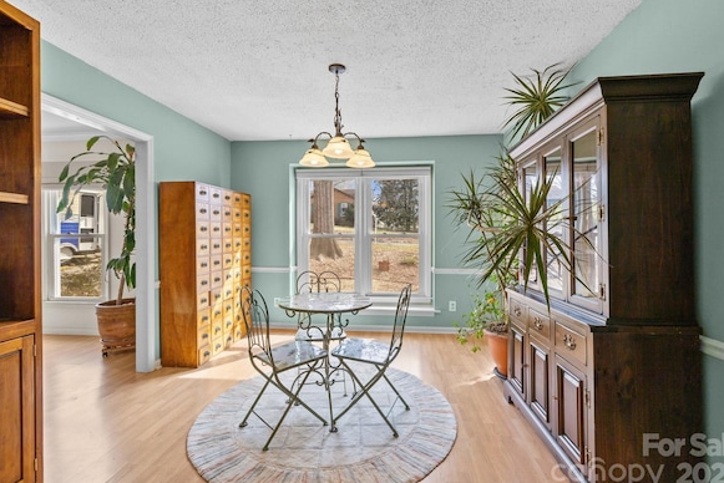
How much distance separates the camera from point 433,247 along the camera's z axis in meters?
4.77

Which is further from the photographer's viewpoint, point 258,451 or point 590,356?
point 258,451

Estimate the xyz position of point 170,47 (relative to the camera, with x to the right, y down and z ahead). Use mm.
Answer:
(-1277, -1293, 2503)

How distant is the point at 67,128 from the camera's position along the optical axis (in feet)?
14.3

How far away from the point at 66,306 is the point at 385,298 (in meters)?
4.13

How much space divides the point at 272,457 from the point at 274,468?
11 cm

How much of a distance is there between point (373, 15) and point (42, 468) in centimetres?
297

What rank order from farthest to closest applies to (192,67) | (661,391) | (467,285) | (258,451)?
1. (467,285)
2. (192,67)
3. (258,451)
4. (661,391)

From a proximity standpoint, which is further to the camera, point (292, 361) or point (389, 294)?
point (389, 294)

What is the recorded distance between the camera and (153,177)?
3555mm

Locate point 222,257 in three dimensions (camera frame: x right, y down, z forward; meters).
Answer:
(-1.54, 0.17, 4.15)

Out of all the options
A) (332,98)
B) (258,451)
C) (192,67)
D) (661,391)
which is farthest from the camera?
(332,98)

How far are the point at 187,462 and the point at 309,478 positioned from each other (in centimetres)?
74

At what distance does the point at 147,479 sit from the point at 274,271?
3.13m

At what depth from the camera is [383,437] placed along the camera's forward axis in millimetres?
2306

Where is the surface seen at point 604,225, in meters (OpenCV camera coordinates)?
(1.10, -0.07, 1.63)

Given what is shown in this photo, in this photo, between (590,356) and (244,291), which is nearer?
(590,356)

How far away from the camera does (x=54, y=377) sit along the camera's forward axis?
3.44 metres

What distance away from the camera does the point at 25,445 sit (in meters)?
1.84

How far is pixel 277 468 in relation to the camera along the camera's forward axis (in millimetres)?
2023

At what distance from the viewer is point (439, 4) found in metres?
1.99

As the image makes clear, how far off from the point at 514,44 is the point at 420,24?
2.25 feet

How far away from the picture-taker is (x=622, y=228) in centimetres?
160
